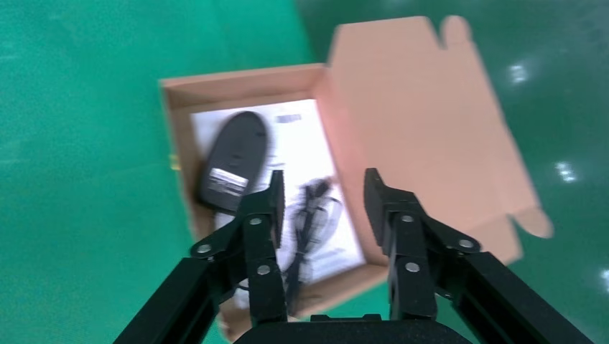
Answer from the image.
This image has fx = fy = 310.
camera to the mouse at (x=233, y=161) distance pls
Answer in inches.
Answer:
From the viewpoint of this photo, the mouse at (x=233, y=161) is 12.1 in away.
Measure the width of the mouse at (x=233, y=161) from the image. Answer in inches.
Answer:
The width of the mouse at (x=233, y=161) is 2.1 in.
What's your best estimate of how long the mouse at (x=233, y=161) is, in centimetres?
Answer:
At its longest, the mouse at (x=233, y=161) measures roughly 10.6 cm.
